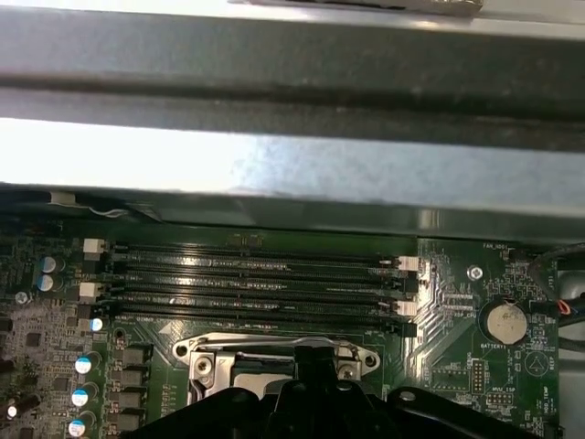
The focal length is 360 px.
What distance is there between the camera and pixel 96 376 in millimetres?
178

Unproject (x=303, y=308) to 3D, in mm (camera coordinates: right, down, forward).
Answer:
(6, 42, 181)

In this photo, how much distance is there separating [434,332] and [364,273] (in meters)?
0.05

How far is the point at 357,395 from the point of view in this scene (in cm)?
11.0

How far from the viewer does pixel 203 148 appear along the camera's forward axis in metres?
0.04

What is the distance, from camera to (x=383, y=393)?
7.05 inches

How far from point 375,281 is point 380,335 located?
2.7 cm

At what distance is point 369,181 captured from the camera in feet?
0.12

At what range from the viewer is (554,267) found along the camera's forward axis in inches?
7.31

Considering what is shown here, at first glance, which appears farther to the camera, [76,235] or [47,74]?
[76,235]

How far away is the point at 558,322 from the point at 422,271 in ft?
0.27

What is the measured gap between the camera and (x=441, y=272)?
185mm

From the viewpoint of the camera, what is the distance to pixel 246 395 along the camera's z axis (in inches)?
4.20

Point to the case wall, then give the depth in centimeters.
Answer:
(292, 165), 3.7 centimeters

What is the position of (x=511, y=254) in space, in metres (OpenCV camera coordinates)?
(0.114, 0.016, 0.185)

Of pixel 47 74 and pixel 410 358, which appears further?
pixel 410 358

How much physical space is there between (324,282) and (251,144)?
0.15m
